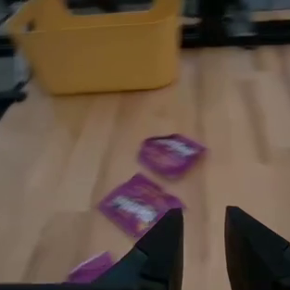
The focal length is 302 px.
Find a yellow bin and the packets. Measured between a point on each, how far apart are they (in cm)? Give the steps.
Yellow bin: at (95, 42), depth ≈ 43.8 cm
Packets: at (138, 204), depth ≈ 33.9 cm
Gap across the image ≈ 23.6 cm
Depth gap = 43.8 − 33.9 = 9.9 cm
Distance = √(gap across the image² + depth gap²) = √(23.6² + 9.9²) = 25.6 cm
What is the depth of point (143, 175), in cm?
38.1
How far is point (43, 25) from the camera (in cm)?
54.7
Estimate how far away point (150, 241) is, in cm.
7.7
